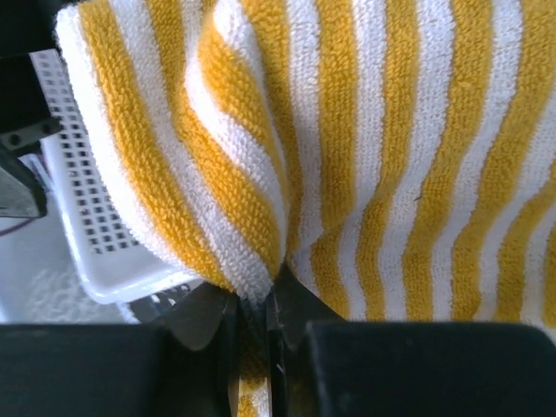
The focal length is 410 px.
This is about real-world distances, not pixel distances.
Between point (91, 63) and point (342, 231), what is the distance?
95 millimetres

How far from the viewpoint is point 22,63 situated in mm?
208

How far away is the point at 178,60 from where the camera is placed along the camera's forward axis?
107 millimetres

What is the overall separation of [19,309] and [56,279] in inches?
6.84

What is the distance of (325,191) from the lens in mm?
132

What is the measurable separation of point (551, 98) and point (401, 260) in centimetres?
6.8

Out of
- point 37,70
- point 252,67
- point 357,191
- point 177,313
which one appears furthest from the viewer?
point 37,70

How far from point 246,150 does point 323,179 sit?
0.036 meters

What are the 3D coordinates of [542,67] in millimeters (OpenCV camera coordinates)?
(73, -39, 115)

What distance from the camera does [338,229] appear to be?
14.5 cm

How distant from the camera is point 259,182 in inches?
4.02

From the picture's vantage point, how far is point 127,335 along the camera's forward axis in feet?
0.107

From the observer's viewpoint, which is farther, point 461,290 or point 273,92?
point 461,290

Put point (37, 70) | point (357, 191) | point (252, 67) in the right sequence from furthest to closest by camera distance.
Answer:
point (37, 70), point (357, 191), point (252, 67)

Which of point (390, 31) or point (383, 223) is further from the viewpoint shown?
point (383, 223)

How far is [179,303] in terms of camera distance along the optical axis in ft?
0.304

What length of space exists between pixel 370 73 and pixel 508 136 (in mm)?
49

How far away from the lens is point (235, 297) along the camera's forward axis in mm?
98

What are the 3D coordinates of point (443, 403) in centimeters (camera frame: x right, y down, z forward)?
(1.2, 1.4, 3.0)

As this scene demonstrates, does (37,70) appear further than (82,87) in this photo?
Yes

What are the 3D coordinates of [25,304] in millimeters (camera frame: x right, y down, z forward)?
(-453, 172, 705)

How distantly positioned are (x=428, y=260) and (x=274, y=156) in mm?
76

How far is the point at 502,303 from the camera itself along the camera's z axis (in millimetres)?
154
